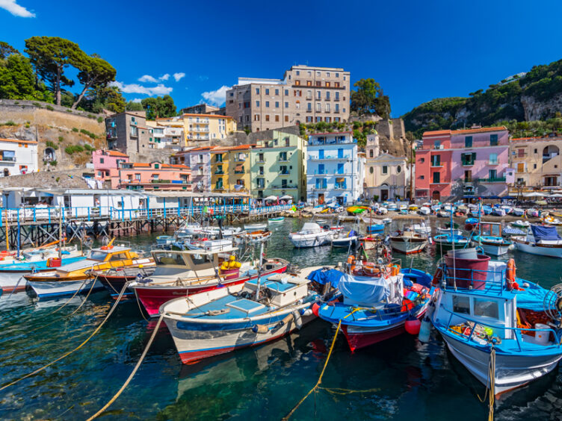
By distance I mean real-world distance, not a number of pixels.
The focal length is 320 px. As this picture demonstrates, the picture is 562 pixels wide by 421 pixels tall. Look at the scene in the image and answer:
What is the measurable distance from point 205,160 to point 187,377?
61.8 metres

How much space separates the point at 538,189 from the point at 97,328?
69.9m

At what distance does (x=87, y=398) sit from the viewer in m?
9.12

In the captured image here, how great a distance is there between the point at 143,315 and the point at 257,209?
120 ft

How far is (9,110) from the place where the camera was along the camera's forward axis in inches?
2370

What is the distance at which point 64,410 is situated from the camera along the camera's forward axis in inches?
340

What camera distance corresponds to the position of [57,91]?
6906 centimetres

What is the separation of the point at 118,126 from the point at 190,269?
6824 centimetres

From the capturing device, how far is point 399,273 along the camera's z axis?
13.4m

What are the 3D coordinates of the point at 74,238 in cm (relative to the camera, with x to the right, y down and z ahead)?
(-2242, 304, 3444)

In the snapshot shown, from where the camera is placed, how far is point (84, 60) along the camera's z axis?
7006cm

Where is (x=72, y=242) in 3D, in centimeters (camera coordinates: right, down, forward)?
(-2137, 333, 3247)

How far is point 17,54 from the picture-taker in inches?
2484

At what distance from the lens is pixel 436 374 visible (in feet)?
34.1

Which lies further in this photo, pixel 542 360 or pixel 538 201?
pixel 538 201

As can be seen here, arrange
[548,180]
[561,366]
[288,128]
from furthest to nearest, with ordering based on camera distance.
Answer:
[288,128] → [548,180] → [561,366]

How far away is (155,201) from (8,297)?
89.8 ft

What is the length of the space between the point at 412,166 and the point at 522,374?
2689 inches

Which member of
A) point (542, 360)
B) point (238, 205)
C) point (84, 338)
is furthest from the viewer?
point (238, 205)

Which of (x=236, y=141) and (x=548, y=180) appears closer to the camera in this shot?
(x=548, y=180)

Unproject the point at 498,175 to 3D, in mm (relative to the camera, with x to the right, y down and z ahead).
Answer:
(38347, -6138, 56062)

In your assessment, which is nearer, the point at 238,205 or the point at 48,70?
the point at 238,205

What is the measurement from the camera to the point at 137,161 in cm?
7181
